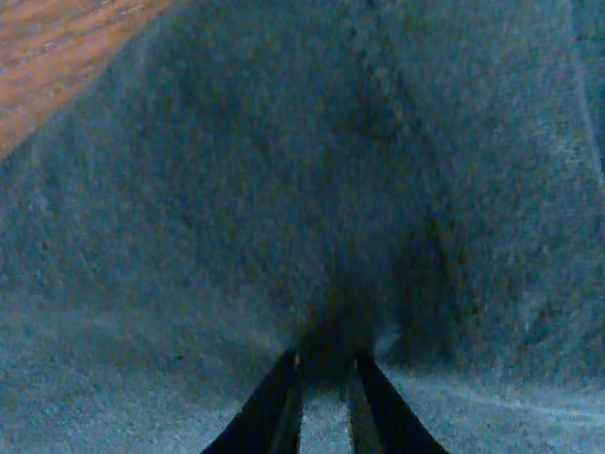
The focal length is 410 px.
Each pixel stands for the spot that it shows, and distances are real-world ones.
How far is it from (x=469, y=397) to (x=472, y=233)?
0.038 m

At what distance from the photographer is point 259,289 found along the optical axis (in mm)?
87

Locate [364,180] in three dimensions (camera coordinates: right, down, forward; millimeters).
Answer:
(12, -9, 77)

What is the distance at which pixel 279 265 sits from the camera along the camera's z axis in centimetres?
8.5

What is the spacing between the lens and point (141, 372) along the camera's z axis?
101 millimetres

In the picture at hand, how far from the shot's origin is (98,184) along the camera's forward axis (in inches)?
3.45

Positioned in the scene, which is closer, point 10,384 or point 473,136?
point 473,136

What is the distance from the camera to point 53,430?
0.382ft

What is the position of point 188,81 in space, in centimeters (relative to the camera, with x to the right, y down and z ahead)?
(-2.2, -2.8, 7.8)

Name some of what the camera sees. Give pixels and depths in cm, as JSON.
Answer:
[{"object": "fabric", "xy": [303, 189], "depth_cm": 7.9}]

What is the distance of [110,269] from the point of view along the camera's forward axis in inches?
3.67

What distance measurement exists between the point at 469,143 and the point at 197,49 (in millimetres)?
53

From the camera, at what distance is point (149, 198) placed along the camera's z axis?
86mm

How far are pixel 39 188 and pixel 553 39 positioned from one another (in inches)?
4.14

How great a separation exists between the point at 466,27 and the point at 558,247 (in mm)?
43

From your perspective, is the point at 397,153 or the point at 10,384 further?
the point at 10,384

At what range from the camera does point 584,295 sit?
7.4 cm

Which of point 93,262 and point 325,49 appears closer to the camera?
point 325,49
